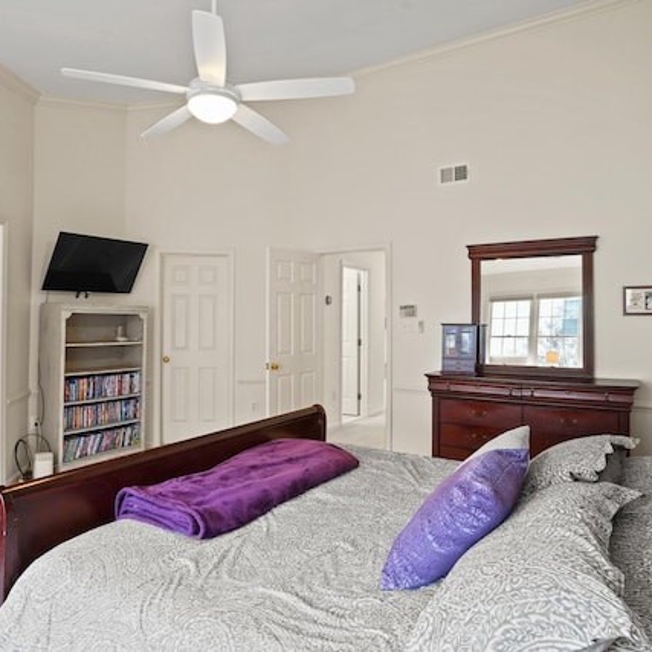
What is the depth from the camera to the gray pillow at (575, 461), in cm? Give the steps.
Edges: (528, 469), (635, 447)
Physical size across the view ≈ 36.6 cm
Apparent size = √((635 − 528)² + (469 − 447)²) = 109 px
Focal length ≈ 540 px
Depth = focal length × physical size / apparent size = 540 × 36.6 / 109 = 181.3 cm
